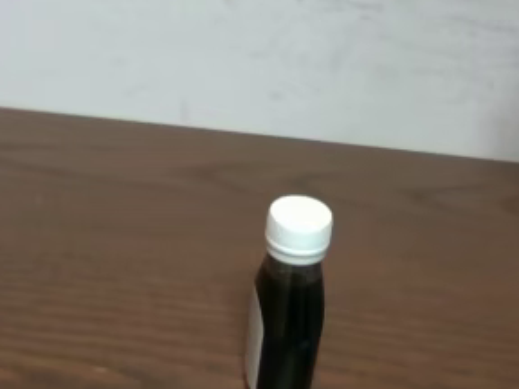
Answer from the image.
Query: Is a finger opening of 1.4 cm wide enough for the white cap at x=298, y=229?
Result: No.
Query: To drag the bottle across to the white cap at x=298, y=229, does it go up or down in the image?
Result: Up.
